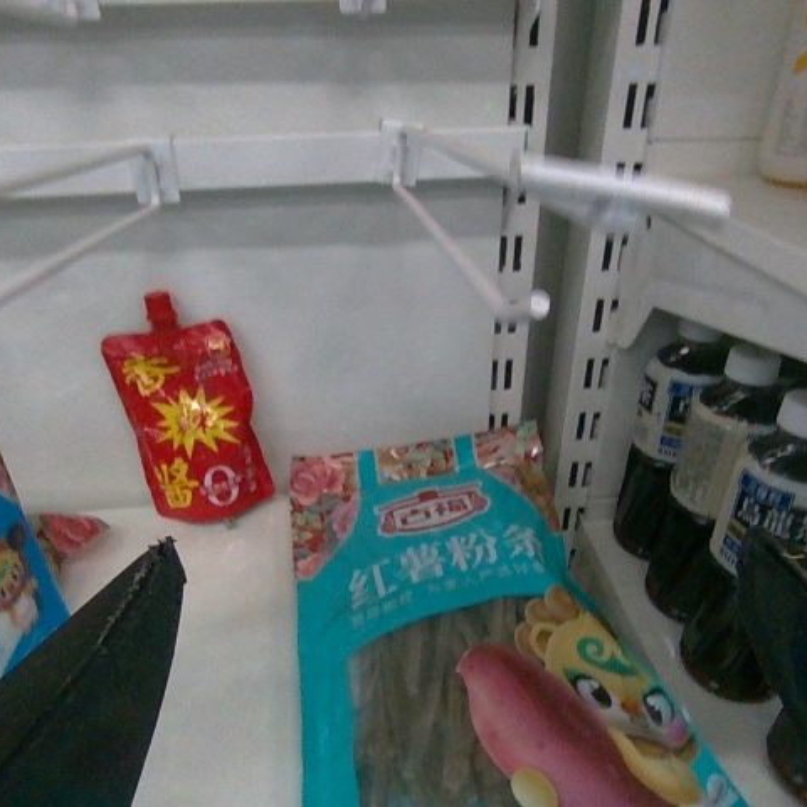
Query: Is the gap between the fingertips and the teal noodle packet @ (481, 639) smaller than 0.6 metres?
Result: Yes
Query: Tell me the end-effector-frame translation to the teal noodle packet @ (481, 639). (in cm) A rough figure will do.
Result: Go 4 centimetres to the right, 21 centimetres down and 18 centimetres forward.
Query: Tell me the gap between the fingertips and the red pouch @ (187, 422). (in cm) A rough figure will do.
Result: 43 centimetres from the fingertips.
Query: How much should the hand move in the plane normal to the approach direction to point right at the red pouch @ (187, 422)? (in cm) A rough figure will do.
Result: To line the gripper up with the red pouch @ (187, 422) in its own frame, it should move 16 centimetres to the left and 18 centimetres down.
